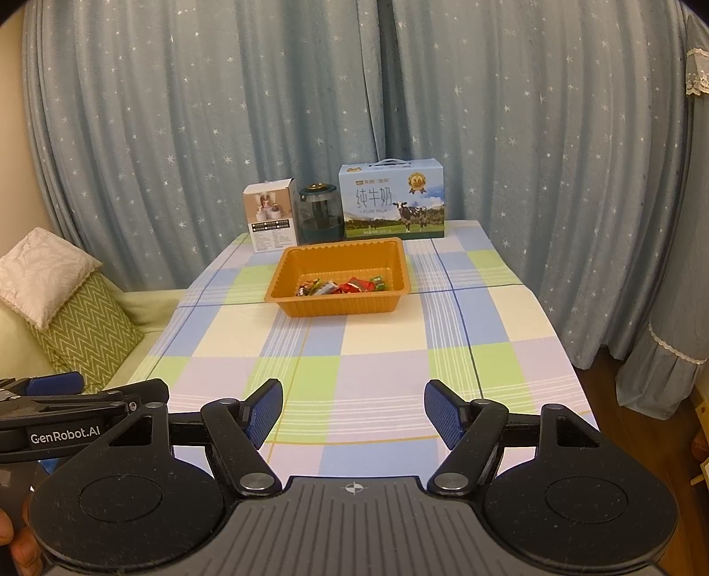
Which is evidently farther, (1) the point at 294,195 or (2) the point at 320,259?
(1) the point at 294,195

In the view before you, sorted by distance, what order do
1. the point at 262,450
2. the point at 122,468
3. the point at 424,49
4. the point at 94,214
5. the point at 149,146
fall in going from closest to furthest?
1. the point at 122,468
2. the point at 262,450
3. the point at 424,49
4. the point at 149,146
5. the point at 94,214

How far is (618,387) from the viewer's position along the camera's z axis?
3.780ft

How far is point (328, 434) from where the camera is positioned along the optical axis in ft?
1.389

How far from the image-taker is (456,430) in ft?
0.311

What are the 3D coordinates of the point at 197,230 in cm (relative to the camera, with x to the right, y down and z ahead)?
(-59.9, -29.3, 115.5)

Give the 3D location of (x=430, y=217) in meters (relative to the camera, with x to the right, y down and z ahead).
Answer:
(0.208, -0.241, 0.855)

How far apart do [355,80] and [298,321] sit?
0.693m

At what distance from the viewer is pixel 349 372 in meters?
0.517

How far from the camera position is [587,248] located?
1068 millimetres

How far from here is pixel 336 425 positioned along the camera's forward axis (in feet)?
1.424

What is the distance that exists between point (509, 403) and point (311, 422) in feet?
0.927

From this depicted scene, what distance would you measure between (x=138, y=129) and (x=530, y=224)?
149.1 centimetres

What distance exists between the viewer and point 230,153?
978 millimetres

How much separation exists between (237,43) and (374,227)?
757mm

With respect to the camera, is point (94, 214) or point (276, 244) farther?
point (94, 214)

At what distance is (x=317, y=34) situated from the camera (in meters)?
0.764

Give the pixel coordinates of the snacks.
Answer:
[343,286]
